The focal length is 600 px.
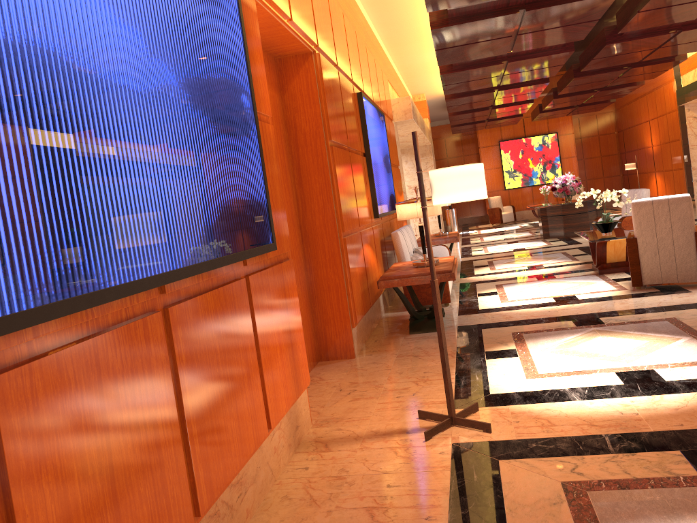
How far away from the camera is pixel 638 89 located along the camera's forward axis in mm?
19412

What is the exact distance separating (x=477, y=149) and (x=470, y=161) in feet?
1.76

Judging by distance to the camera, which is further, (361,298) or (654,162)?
(654,162)

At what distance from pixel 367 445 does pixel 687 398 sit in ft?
5.83

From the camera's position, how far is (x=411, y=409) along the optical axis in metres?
3.75

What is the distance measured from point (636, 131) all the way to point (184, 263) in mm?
21061

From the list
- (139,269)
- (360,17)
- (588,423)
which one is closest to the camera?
(139,269)

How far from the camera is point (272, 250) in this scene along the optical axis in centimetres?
308

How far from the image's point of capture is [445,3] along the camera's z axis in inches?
250

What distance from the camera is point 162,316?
2087mm

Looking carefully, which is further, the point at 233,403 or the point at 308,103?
the point at 308,103

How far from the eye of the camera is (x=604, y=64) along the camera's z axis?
11288mm

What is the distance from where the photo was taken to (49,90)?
1540 mm

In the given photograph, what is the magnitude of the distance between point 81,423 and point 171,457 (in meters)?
0.49

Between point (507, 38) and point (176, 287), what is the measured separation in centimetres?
729

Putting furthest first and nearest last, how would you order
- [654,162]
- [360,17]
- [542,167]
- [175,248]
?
[542,167] > [654,162] > [360,17] > [175,248]

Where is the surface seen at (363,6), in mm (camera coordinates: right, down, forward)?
(214, -3380, 8834)

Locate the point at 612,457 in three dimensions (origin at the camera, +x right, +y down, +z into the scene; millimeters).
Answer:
(1206, 1005, 2758)

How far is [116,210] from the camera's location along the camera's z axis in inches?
69.6

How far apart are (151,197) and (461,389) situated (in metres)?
2.70

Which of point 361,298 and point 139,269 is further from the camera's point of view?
point 361,298

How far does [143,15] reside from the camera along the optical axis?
81.7 inches

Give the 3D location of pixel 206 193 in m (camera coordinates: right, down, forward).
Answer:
(-0.56, -0.17, 2.40)
